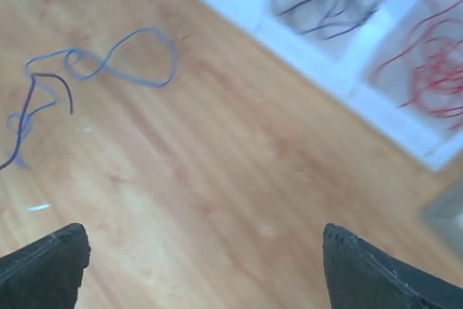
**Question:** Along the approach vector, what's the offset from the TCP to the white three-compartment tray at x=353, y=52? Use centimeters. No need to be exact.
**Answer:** 25

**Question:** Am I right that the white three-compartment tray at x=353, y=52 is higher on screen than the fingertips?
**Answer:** Yes.

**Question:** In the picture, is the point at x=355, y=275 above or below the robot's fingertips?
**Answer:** Below.

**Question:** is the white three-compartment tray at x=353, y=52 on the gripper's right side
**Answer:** Yes.

